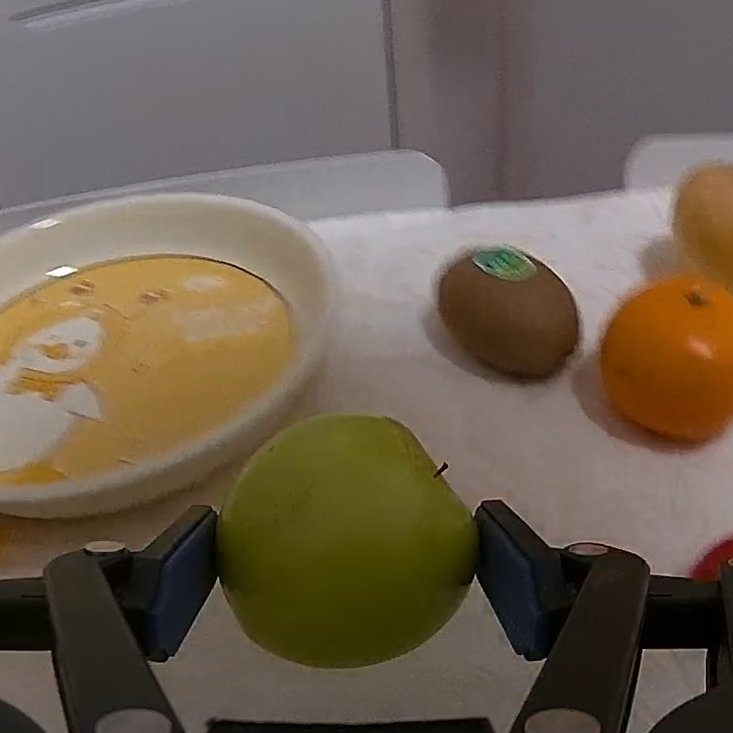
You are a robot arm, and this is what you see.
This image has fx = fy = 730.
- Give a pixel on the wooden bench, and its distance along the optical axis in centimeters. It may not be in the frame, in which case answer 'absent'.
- absent
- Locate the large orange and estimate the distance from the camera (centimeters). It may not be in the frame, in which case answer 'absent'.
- (680,357), 22.1 centimeters
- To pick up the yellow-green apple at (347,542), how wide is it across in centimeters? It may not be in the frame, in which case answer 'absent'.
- 4.8 centimeters
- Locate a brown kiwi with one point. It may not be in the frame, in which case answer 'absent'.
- (507,313)
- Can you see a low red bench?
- nope
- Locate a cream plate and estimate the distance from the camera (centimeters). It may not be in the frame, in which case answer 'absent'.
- (96,362), 29.6 centimeters
